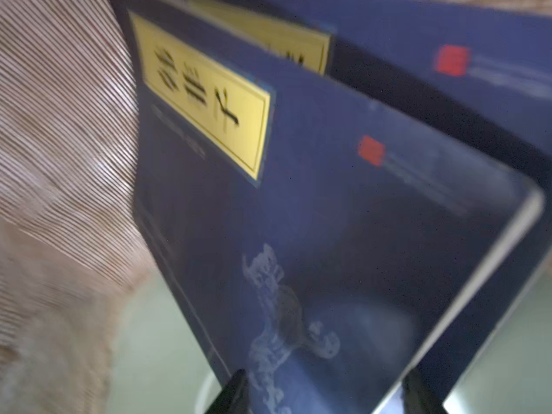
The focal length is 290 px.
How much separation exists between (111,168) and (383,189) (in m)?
0.202

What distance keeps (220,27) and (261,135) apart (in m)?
0.038

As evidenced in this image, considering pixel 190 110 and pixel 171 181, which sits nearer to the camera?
pixel 190 110

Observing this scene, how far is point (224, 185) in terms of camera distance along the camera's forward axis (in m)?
0.128

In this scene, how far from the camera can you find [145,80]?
16.6cm

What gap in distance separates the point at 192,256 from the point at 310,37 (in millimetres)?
112

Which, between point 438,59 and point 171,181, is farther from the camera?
point 171,181

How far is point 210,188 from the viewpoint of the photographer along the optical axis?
0.452ft

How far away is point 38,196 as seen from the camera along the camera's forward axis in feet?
0.696

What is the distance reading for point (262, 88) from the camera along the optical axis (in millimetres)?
98

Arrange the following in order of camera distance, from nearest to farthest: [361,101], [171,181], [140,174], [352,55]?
[361,101] < [352,55] < [171,181] < [140,174]

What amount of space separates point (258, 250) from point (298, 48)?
76 millimetres

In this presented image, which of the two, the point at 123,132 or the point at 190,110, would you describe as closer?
the point at 190,110

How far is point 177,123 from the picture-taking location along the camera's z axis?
0.497ft

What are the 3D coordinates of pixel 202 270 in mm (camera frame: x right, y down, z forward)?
(-36, 30, 155)

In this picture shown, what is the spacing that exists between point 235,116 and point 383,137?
63mm

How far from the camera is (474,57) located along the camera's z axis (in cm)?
6.9

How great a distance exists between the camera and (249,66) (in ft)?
0.333

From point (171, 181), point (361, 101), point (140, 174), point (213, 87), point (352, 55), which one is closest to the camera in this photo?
point (361, 101)

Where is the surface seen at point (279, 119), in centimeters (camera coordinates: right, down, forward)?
(0.2, -2.6, 9.6)

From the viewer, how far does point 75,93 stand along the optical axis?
0.621ft

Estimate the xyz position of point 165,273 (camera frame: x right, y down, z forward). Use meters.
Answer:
(-0.064, 0.038, 0.187)

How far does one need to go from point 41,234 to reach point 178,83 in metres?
0.157
